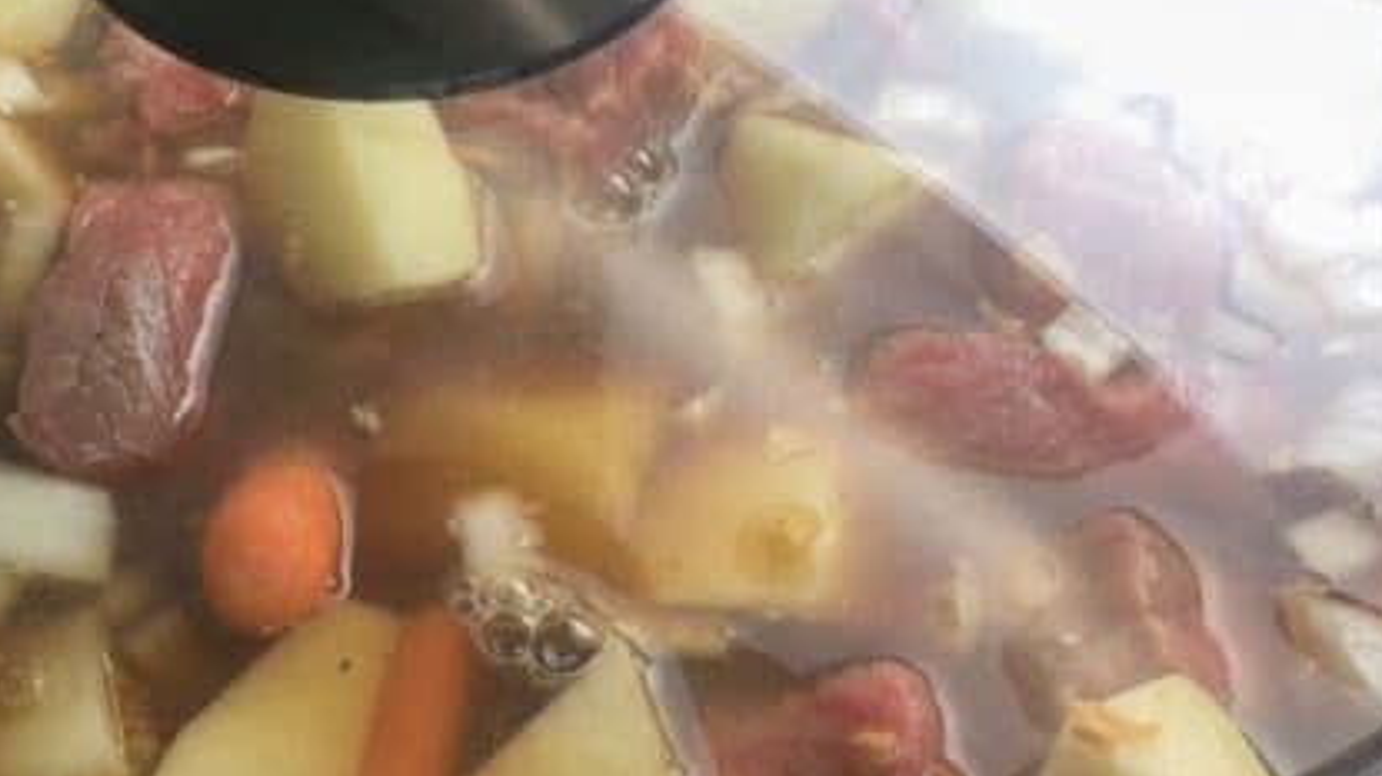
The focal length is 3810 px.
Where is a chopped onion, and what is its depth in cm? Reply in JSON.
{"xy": [21, 521], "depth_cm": 44.6}
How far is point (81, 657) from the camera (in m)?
0.444
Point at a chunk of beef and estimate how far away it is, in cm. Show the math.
Position in the image: (1010, 404)
Edges: (854, 381), (1180, 427)
Size in pixels = sqrt((1180 - 854)^2 + (427 - 381)^2) = 329 px
Physical size ≈ 3.9 cm
Depth = focal length * physical size / size in pixels = 3810 * 3.9 / 329 = 45.2 cm
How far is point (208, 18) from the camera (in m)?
0.438
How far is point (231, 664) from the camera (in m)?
0.441
